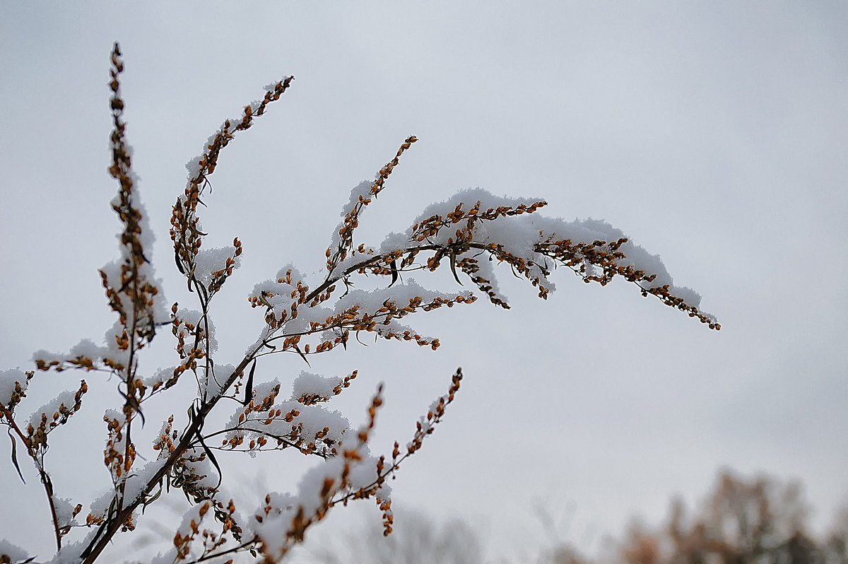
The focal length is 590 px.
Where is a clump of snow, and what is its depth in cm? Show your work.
Position in the image: (52, 408)
Edges: (30, 423), (75, 393)
Apparent size = √((75 - 30)² + (423 - 393)²) = 54 px
True size ≈ 1.8 cm
Distance from the camera = focal length × true size / apparent size = 590 × 1.8 / 54 = 19.7 cm
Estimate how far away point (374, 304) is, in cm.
20.0
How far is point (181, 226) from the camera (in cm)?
17.8
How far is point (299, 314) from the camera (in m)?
0.19
